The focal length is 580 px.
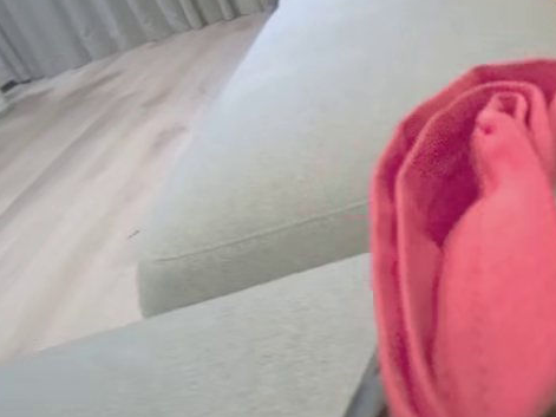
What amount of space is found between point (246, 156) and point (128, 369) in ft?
1.01

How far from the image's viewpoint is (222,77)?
251.6cm

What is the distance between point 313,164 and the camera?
56.7 centimetres

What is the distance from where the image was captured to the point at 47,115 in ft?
9.87

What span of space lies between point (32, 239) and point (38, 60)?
98.78 inches

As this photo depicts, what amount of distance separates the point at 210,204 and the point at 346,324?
0.30 m

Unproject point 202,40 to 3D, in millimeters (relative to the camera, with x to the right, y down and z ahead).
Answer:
(-372, -881, 3337)

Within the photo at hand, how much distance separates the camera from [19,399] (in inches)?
15.45

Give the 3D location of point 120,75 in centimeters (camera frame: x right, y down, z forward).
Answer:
(-74.5, -66.0, 325.5)

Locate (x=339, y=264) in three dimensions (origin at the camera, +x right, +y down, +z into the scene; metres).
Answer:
(0.041, 0.038, 0.401)

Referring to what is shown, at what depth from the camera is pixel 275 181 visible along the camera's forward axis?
574 millimetres

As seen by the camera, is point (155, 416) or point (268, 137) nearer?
point (155, 416)

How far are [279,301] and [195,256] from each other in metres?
0.20

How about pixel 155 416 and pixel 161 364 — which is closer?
pixel 155 416

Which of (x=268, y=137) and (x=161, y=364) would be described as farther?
(x=268, y=137)

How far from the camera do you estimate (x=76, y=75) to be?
3.67 m

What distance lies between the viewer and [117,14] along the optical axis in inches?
147.54

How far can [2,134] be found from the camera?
117.12 inches

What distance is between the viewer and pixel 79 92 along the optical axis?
3.21 m

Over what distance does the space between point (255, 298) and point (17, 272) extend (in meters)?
1.33

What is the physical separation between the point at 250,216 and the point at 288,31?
607 millimetres

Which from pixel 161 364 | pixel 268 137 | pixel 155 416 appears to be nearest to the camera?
pixel 155 416

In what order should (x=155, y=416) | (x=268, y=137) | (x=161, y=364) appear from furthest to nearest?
(x=268, y=137), (x=161, y=364), (x=155, y=416)
